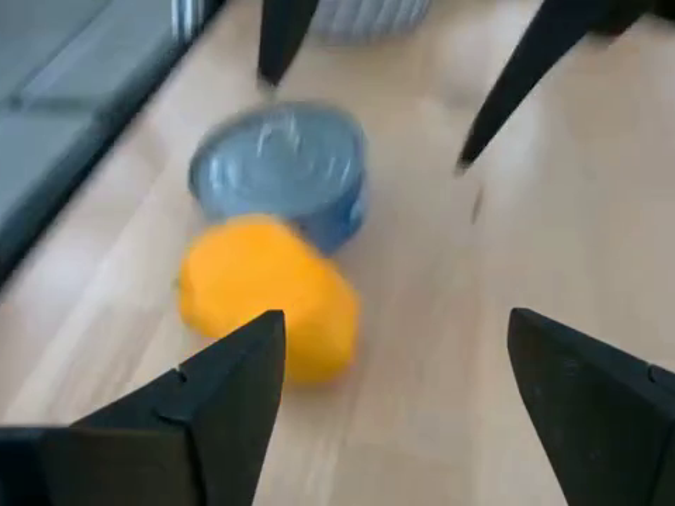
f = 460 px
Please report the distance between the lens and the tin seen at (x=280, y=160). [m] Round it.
0.22 m
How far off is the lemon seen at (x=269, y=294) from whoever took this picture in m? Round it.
0.16 m
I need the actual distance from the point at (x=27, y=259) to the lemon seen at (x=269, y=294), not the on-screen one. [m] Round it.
0.17 m
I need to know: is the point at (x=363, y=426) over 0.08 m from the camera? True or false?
True
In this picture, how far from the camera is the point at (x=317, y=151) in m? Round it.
0.22 m
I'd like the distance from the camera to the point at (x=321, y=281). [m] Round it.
0.16 m
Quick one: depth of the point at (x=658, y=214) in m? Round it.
0.21 m
